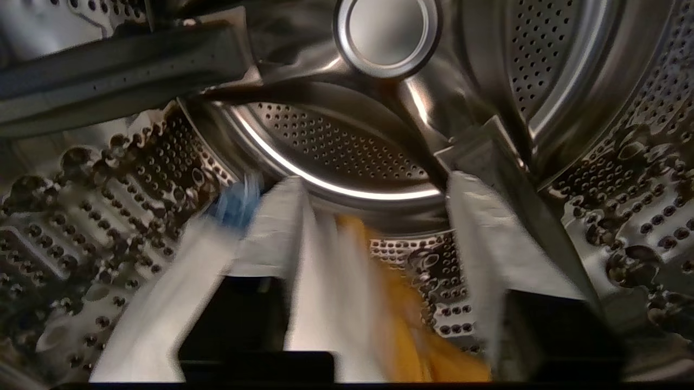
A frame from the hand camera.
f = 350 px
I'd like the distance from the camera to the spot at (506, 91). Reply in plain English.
The spot at (506, 91) sits about 47 centimeters away.
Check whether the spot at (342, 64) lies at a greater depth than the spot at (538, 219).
Yes.
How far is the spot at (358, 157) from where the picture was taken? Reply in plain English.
That's 55 centimeters.
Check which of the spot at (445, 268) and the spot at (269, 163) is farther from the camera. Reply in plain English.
The farther one is the spot at (269, 163).
